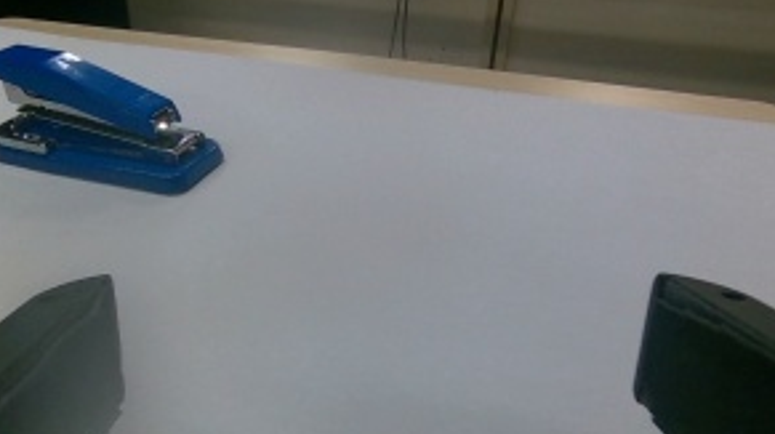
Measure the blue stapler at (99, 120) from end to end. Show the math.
True span ≈ 11.6 cm
Edge pixels: (19, 105), (215, 142)
Span in pixels = √((215 − 19)² + (142 − 105)²) = 199 px
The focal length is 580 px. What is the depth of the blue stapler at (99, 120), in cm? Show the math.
Distance = focal length × true span / span in pixels = 580 × 11.6 / 199 = 33.8 cm
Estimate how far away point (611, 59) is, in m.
1.342
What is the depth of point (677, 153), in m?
0.322
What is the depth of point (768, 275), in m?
0.236
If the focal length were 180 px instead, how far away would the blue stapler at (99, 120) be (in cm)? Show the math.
Distance = focal length × true span / span in pixels = 180 × 11.6 / 199 = 10.5 cm
